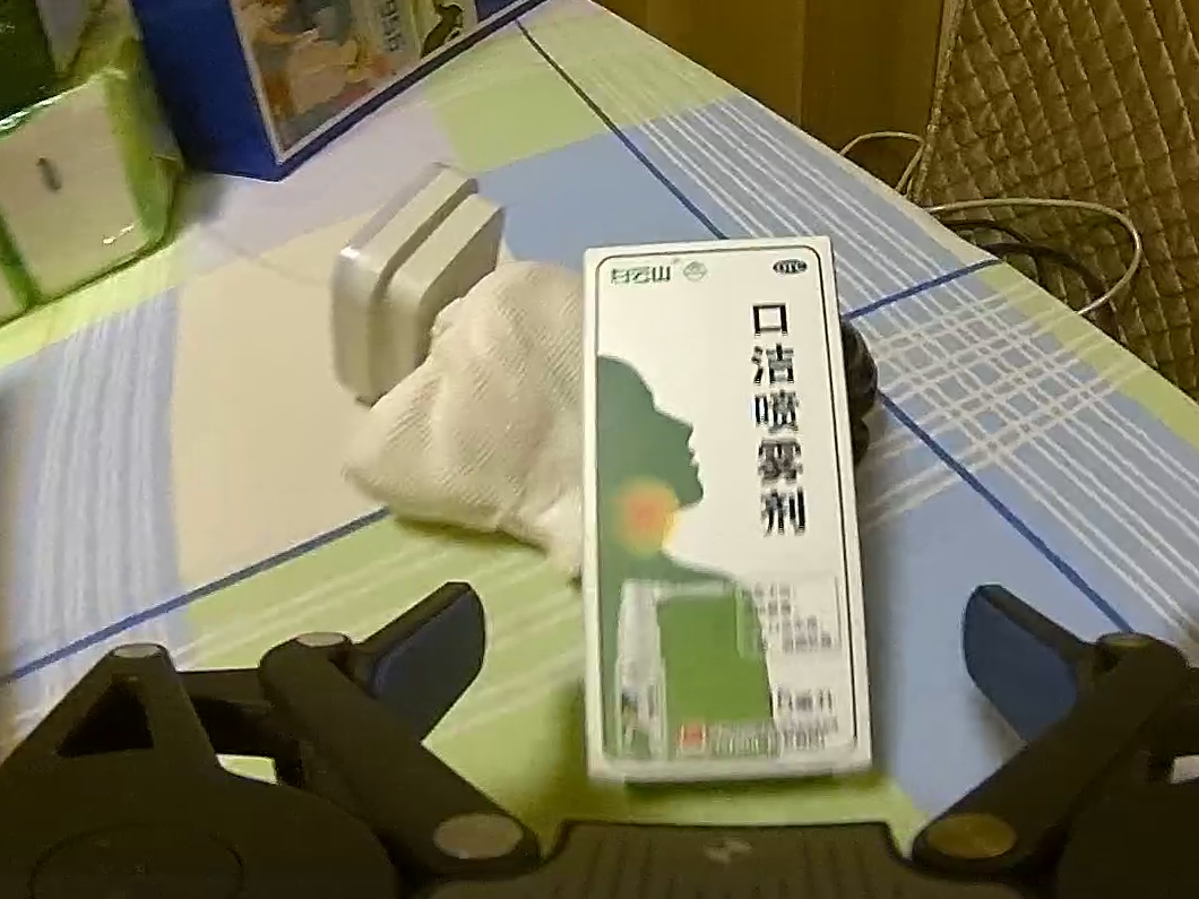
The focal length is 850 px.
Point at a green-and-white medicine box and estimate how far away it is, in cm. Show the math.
Position in the image: (721, 508)
Opposite edges: (703, 242), (732, 781)
Size in pixels = √((732 − 703)² + (781 − 242)²) = 540 px
Actual size ≈ 11.3 cm
Distance = focal length × actual size / size in pixels = 850 × 11.3 / 540 = 17.8 cm
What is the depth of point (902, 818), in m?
0.17
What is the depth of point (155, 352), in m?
0.29
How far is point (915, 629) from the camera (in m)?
0.20
